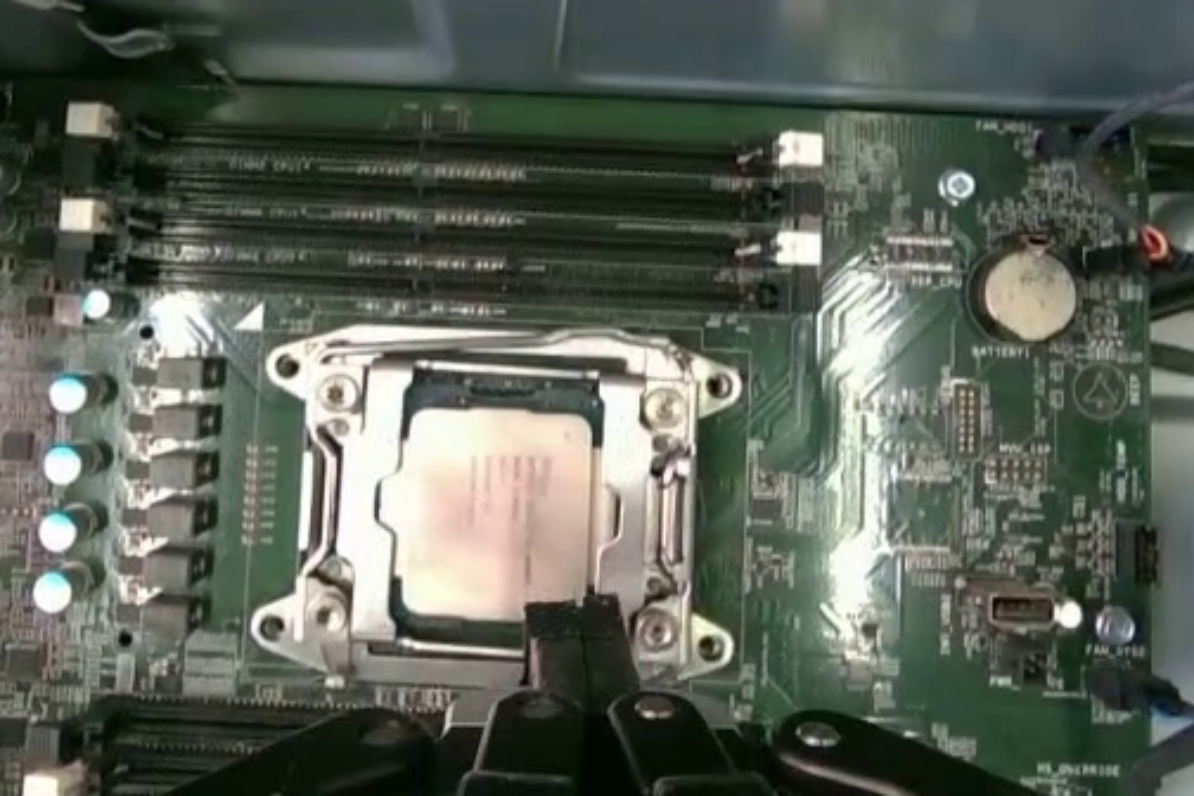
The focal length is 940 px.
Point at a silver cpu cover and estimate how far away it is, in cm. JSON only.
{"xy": [491, 472], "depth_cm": 19.6}
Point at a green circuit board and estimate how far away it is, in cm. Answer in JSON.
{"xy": [908, 460], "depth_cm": 20.5}
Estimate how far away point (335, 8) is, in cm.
17.3
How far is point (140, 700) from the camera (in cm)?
19.7
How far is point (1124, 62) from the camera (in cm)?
18.0
